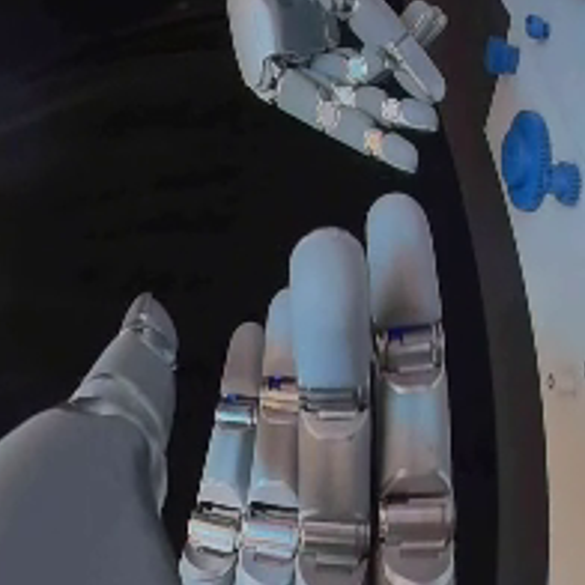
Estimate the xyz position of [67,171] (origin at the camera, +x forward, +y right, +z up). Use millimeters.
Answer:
(918, -529, 270)

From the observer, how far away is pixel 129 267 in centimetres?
79.3

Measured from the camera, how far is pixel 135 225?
0.84m

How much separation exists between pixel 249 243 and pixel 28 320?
0.48m

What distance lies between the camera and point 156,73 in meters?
1.06

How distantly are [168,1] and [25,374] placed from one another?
3.185ft

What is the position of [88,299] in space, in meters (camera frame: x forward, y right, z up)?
(0.765, -0.406, 0.002)

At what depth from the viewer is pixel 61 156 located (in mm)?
943

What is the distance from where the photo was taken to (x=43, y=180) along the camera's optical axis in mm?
913

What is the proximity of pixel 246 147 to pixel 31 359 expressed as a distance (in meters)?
0.60

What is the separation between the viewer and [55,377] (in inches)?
27.39

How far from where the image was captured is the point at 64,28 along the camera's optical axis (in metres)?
1.14

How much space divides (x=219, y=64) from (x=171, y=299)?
0.59 metres

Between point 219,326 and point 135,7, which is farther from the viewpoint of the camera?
point 135,7

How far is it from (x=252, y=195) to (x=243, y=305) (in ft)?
0.70

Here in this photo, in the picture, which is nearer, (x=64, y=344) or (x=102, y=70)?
(x=64, y=344)

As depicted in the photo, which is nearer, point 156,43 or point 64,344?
point 64,344

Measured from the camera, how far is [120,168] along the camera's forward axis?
0.91m

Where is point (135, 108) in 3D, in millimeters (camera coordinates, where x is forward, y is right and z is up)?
(997, -369, 397)

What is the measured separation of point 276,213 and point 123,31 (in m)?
0.79

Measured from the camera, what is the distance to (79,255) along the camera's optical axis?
81.1cm
